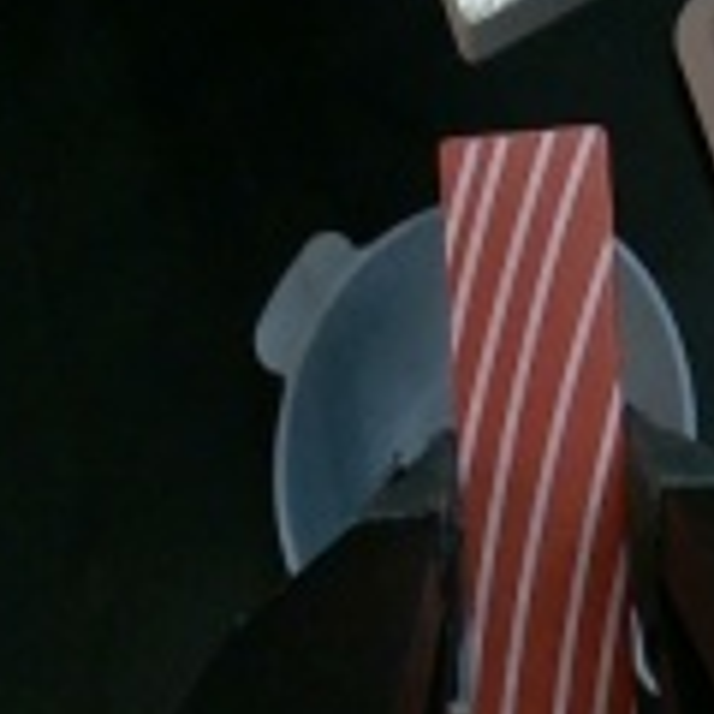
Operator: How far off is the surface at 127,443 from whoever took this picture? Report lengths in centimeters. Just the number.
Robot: 35.7
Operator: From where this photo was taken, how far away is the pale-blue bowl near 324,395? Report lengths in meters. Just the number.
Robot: 0.292
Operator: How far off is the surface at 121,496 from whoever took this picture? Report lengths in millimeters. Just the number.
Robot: 349
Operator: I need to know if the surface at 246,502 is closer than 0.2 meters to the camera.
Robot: No.
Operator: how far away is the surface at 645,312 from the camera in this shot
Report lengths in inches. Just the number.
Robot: 10.4
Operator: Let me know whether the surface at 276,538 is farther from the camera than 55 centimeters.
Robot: No.
